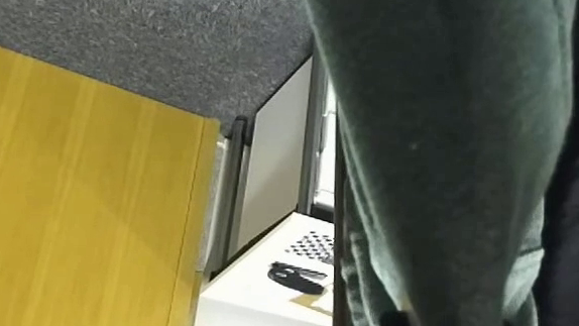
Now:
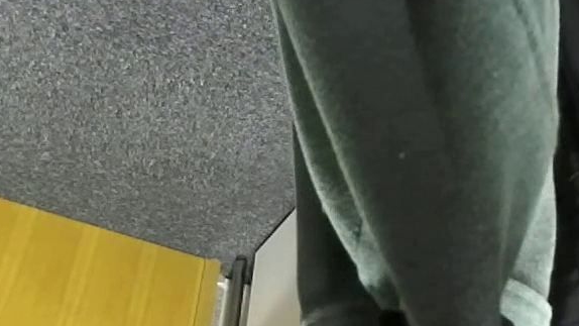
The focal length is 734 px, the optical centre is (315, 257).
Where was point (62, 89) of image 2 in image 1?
out of view
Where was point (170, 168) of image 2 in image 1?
[171, 20]
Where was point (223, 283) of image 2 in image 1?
[222, 142]
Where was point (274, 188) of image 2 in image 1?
[278, 46]
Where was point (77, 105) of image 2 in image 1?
out of view
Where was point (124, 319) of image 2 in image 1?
[124, 175]
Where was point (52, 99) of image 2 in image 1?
out of view
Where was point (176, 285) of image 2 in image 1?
[175, 142]
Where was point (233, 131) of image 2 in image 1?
out of view
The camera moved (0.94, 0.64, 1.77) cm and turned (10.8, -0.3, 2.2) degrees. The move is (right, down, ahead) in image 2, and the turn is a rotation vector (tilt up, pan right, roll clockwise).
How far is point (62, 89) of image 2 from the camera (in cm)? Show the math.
In image 1: out of view, so can't triangulate
Depth ≈ 202.5 cm
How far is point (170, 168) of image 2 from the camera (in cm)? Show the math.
In image 1: (171, 20)
Lens distortion: small
With the camera's turn undone = (171, 20) rotated by (-10.8, 0.3, -2.2) degrees = (175, 171)
Shift in x = 175 − 170 = 5 px, too small to triangulate
Depth ≈ 223.8 cm
